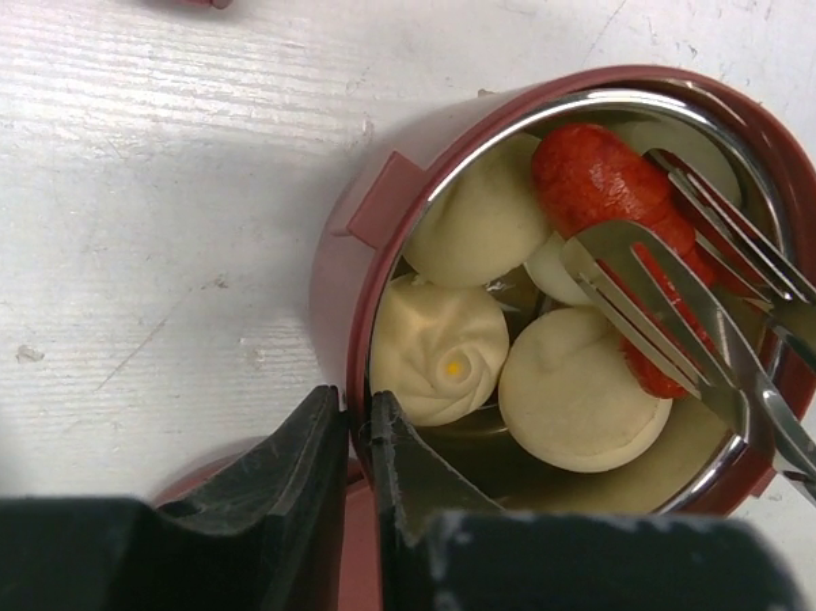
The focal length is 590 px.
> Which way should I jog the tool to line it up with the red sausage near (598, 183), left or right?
right
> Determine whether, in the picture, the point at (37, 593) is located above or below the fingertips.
below
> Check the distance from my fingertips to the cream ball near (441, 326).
approximately 5.5 centimeters
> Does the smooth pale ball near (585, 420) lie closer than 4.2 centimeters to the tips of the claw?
nope
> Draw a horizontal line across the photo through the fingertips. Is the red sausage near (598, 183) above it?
yep
